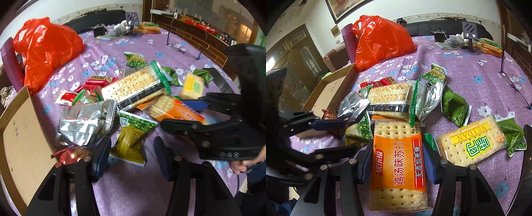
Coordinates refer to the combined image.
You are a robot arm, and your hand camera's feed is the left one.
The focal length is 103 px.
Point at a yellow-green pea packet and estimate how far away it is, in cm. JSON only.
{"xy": [131, 139], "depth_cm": 11.9}
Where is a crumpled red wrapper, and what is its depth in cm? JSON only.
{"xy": [70, 153], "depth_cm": 8.9}
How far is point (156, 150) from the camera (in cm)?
10.4
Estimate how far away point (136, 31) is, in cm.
39.2
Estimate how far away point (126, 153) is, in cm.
11.2
